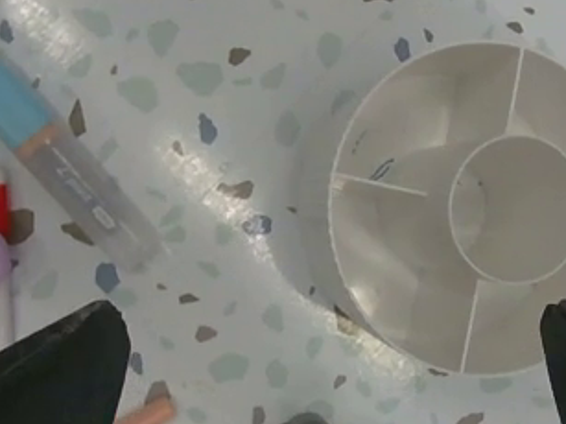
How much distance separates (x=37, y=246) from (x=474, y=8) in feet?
0.892

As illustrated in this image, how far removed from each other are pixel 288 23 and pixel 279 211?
0.102m

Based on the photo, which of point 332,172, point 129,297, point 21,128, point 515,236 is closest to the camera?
point 332,172

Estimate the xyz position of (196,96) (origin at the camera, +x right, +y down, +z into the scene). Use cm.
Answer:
(-4.5, -6.0, 38.5)

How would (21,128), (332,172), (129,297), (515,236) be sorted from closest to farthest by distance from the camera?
1. (332,172)
2. (515,236)
3. (21,128)
4. (129,297)

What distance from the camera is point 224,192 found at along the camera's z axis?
38.8 centimetres

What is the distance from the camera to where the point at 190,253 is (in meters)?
0.386

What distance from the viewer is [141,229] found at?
1.251 ft

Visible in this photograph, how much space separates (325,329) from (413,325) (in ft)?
0.183

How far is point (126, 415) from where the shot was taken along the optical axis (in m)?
0.380

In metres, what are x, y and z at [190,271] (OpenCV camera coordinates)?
(-0.048, 0.031, 0.386)

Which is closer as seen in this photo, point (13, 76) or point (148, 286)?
point (13, 76)

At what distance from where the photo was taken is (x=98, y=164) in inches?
14.82

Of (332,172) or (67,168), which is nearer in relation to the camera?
(332,172)

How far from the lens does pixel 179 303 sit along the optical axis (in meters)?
0.385

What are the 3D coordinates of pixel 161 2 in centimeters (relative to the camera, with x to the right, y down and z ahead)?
(-6.2, -10.8, 38.2)

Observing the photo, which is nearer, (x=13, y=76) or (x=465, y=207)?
(x=13, y=76)

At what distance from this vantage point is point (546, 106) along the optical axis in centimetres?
34.0

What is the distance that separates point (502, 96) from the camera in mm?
321

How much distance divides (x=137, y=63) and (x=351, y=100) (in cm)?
11.5

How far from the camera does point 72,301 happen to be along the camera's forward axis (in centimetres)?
37.6

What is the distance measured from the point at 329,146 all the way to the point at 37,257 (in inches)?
6.21

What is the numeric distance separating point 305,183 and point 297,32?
84 millimetres
